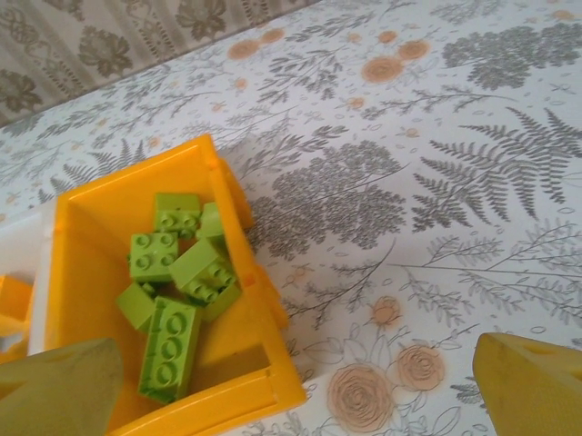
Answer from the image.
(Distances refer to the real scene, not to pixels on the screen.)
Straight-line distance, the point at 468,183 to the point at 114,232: 11 inches.
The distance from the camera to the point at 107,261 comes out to 10 inches.
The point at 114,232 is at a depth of 11 inches.
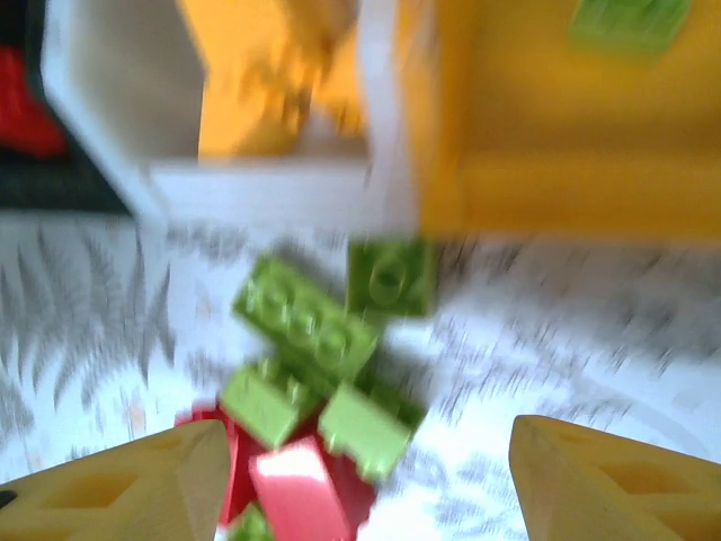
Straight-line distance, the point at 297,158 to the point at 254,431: 5 inches.
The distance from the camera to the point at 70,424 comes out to 10 inches.
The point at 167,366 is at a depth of 9 inches.
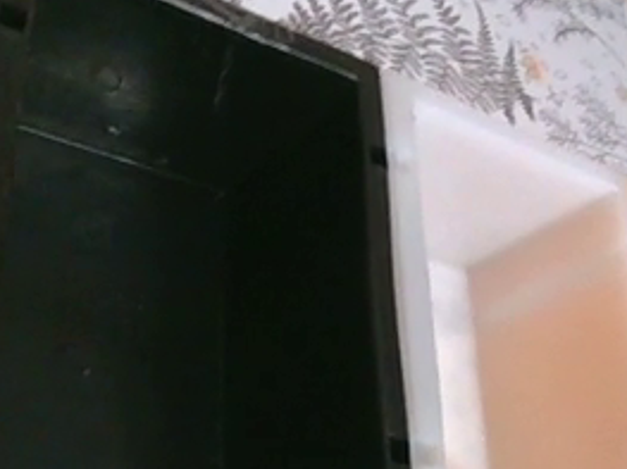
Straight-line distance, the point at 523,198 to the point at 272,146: 4 inches.
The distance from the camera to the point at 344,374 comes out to 10 inches.
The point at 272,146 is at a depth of 12 inches.
